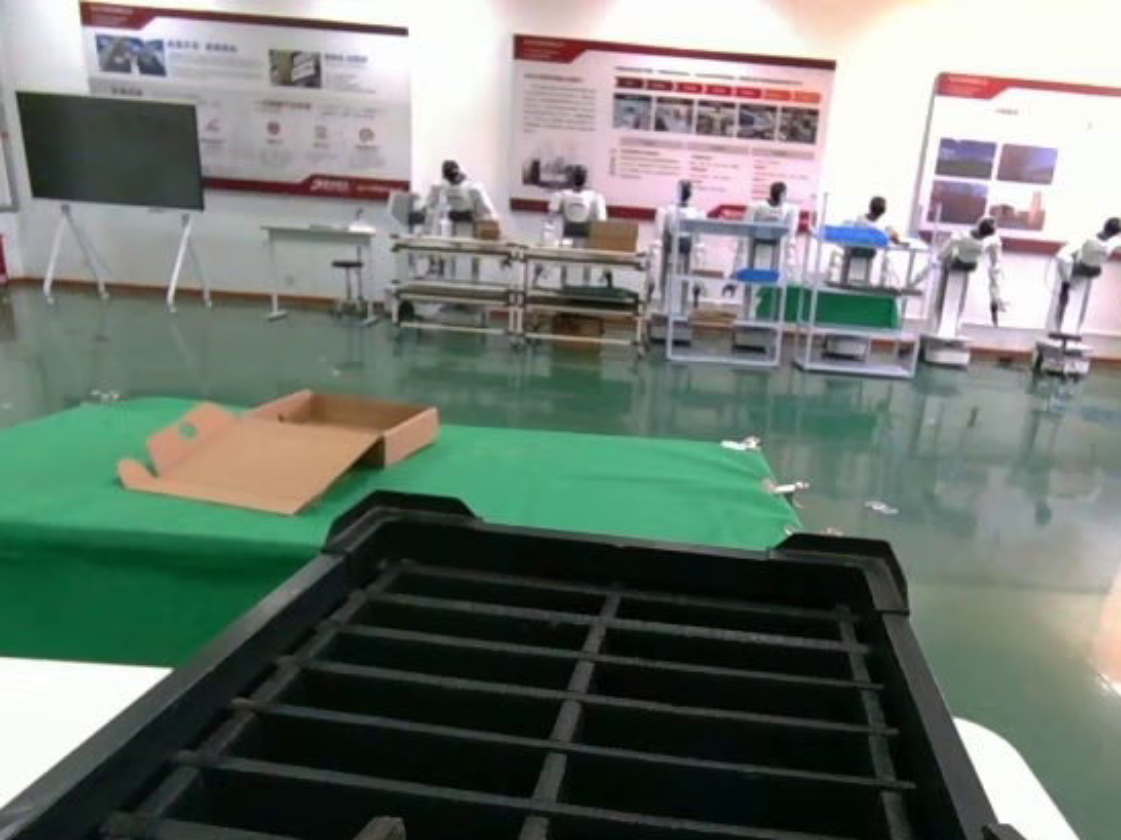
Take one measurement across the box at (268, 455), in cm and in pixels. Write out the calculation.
Real size ~ 44.7 cm
Edges: (120, 474), (436, 435)
Apparent size = sqrt((436 - 120)**2 + (474 - 435)**2) = 318 px
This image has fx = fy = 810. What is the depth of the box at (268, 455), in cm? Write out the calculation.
Distance from the camera = focal length * real size / apparent size = 810 * 44.7 / 318 = 113.9 cm
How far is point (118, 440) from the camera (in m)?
1.207
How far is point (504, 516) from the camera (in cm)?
105.0
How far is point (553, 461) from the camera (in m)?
1.299
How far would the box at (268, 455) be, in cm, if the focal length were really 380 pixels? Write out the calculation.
Distance from the camera = focal length * real size / apparent size = 380 * 44.7 / 318 = 53.4 cm
